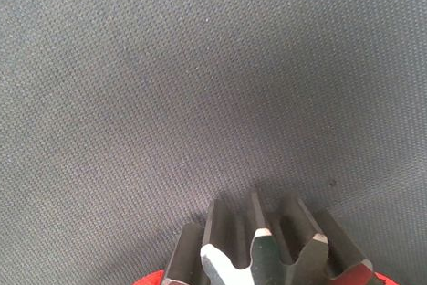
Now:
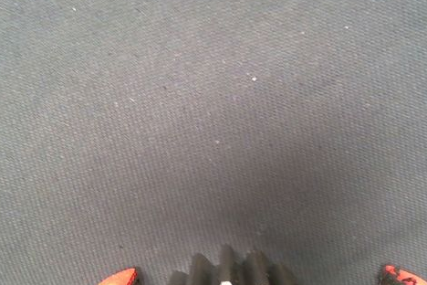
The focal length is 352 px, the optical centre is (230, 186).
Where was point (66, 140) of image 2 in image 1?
out of view
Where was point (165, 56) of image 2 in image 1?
out of view
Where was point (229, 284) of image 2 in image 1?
moved
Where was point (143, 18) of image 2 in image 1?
out of view
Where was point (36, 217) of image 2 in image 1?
out of view
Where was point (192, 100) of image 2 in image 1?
out of view
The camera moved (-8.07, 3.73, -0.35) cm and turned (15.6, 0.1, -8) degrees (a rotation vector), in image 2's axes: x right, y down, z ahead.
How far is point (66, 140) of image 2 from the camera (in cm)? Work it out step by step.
Match in image 1: out of view, so can't triangulate
Depth by eye ≈ 9.3 cm
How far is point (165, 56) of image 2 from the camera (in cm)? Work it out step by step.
Match in image 1: out of view, so can't triangulate
Depth by eye ≈ 9.0 cm
